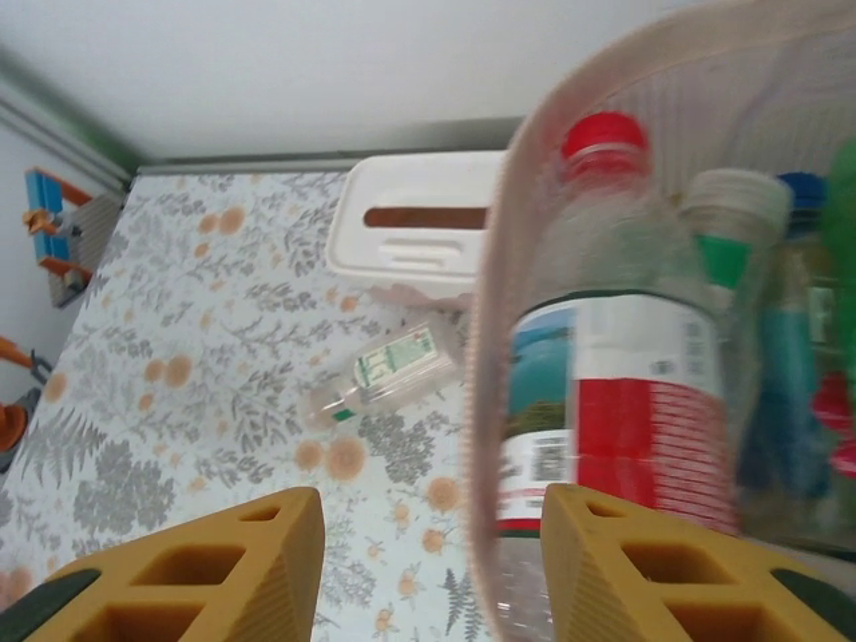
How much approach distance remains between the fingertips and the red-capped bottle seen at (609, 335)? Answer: 2.2 in
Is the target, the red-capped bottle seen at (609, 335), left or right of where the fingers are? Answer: Right
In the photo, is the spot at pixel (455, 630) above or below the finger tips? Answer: Below
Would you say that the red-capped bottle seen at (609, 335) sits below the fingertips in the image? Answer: No
